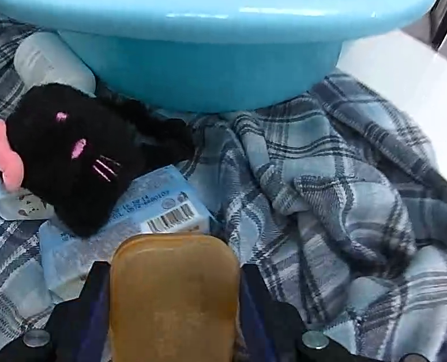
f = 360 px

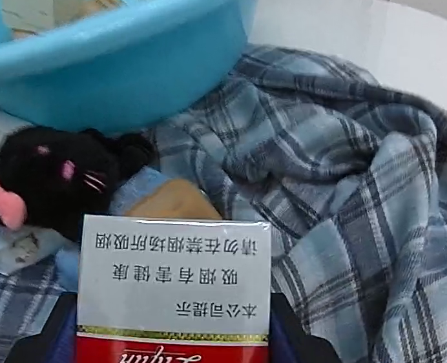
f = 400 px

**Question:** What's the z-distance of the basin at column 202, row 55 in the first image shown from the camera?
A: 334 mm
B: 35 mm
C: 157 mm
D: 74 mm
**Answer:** C

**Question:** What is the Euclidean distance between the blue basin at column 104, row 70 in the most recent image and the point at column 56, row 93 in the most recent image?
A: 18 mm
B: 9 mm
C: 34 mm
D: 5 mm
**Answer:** C

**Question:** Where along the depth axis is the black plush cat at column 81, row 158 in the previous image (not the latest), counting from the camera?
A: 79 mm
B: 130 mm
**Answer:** B

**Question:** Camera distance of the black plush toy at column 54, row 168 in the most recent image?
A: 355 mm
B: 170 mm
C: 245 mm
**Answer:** B

